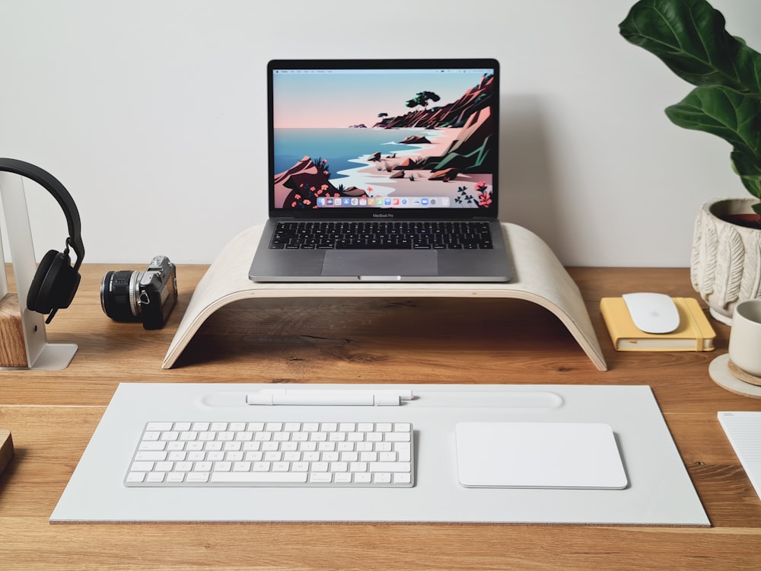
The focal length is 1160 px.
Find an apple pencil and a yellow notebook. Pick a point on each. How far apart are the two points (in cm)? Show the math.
Apple pencil: at (329, 397), depth ≈ 125.3 cm
Yellow notebook: at (662, 342), depth ≈ 136.0 cm
Difference in the image plane ≈ 38.8 cm
Depth difference = 136.0 − 125.3 = 10.7 cm
Distance = √(difference in the image plane² + depth difference²) = √(38.8² + 10.7²) = 40.2 cm
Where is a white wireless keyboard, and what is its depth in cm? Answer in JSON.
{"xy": [272, 454], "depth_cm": 116.7}
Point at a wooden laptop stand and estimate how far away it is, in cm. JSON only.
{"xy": [523, 285], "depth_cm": 131.5}
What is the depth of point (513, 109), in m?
1.512
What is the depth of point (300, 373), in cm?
132.3
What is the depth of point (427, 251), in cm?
136.8
